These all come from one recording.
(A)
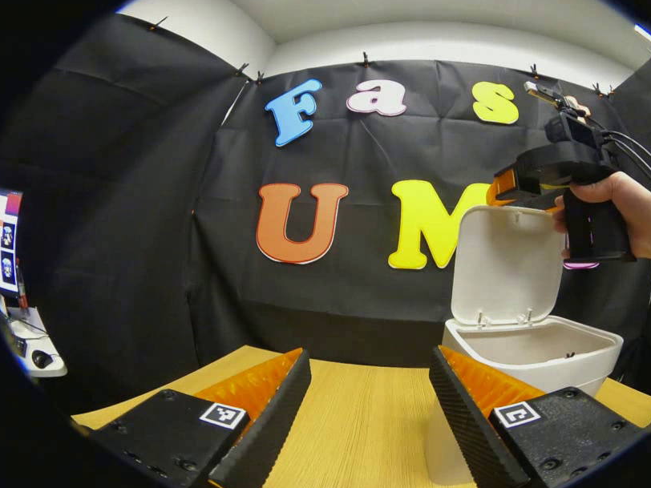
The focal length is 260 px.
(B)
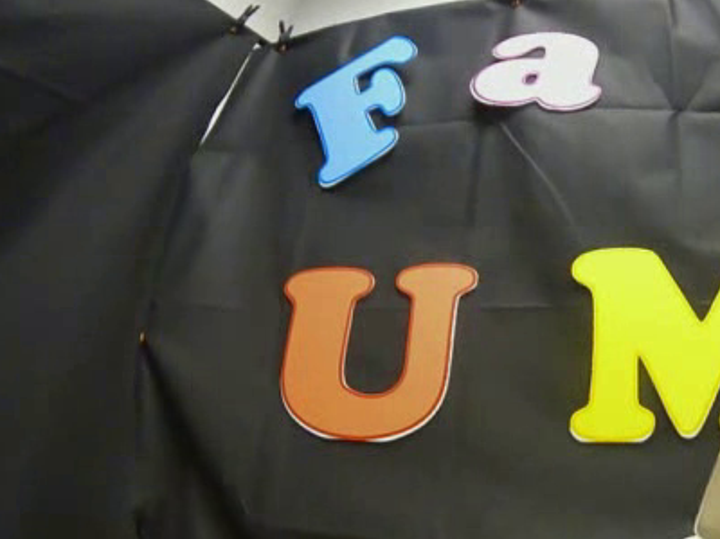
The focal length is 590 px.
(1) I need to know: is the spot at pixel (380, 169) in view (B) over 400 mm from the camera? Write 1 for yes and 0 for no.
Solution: 1
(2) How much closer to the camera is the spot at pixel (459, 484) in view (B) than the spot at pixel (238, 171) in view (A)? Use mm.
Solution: 155
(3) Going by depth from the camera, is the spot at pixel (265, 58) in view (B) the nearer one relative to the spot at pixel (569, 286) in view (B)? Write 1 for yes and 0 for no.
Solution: 0
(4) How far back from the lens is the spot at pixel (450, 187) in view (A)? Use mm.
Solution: 637
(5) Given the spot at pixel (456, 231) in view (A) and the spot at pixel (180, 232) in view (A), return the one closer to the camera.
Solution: spot at pixel (456, 231) in view (A)
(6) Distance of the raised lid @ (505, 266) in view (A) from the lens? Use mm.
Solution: 286
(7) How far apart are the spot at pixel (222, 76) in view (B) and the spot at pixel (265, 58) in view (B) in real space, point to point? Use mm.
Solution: 94
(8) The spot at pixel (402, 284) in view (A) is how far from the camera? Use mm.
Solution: 646
